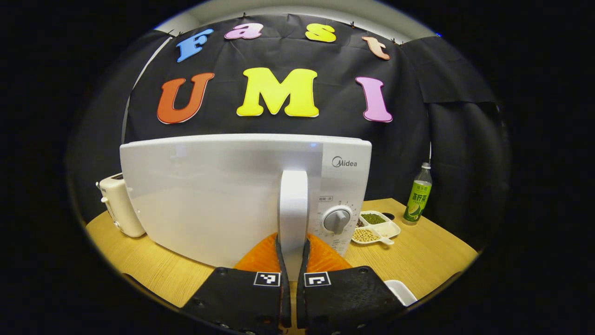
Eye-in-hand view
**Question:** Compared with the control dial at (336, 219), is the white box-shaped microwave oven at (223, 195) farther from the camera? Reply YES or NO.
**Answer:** NO

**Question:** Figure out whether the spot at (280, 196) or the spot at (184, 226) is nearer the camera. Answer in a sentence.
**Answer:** In the comparison between the spot at (184, 226) and the spot at (280, 196), the closer to the camera is the spot at (280, 196).

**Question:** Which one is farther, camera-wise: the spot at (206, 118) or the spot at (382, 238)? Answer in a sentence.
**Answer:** From the camera's viewpoint, the farther of the spot at (206, 118) and the spot at (382, 238) is the spot at (206, 118).

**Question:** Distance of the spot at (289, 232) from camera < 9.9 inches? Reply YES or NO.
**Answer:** YES

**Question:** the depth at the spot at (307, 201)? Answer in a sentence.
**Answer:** The spot at (307, 201) lies at roughly 4.4 inches from the camera.

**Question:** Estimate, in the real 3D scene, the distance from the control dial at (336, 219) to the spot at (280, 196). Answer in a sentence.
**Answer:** The distance separating the control dial at (336, 219) and the spot at (280, 196) is roughly 3.6 inches.

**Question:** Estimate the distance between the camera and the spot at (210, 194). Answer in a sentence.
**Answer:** Along the camera's viewing axis, the spot at (210, 194) is 5.3 inches out.

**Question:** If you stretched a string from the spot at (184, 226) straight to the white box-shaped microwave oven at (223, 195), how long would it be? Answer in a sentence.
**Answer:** In the real scene, the spot at (184, 226) and the white box-shaped microwave oven at (223, 195) are separated by 3.6 inches, point to point.

